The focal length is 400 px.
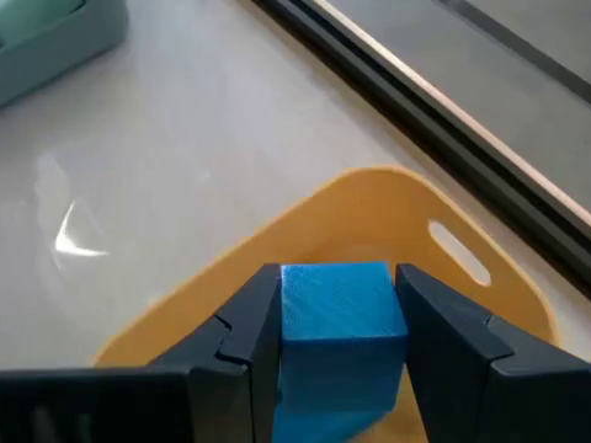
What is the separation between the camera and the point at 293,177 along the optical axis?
0.226m

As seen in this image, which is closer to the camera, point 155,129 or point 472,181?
point 472,181

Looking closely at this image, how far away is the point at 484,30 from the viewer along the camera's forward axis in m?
1.304

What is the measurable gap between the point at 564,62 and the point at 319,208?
1.470 m

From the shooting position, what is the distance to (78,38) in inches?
10.09

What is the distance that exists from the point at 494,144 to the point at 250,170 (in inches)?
5.27

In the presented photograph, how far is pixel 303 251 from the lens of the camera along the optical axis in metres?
0.170

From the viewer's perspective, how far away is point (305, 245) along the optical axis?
169 millimetres

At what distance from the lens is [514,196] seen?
0.645ft

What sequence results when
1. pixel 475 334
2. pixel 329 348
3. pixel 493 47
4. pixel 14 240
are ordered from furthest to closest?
pixel 493 47, pixel 14 240, pixel 329 348, pixel 475 334

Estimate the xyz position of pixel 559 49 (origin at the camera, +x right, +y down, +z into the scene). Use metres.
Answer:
(0.868, -0.564, 1.264)

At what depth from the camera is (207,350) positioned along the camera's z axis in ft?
0.208

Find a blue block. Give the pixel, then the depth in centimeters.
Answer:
(337, 307), 9.6 centimeters

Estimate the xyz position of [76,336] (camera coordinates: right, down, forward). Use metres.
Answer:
(-0.105, 0.056, 0.197)

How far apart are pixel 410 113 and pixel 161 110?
15.1cm

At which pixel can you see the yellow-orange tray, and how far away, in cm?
(479, 289), 15.1 cm

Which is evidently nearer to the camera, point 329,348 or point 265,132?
point 329,348

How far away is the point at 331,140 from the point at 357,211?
77 mm

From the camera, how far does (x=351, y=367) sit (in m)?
0.093
